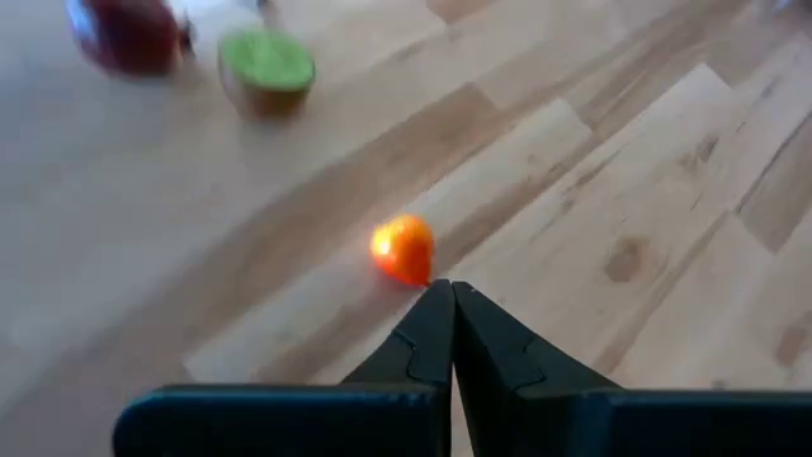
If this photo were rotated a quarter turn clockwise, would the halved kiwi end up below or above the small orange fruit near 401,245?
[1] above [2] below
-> 1
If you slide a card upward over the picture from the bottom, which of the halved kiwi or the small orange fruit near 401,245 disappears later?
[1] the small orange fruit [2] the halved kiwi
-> 2
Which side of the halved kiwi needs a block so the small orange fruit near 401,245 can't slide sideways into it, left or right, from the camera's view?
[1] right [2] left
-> 1
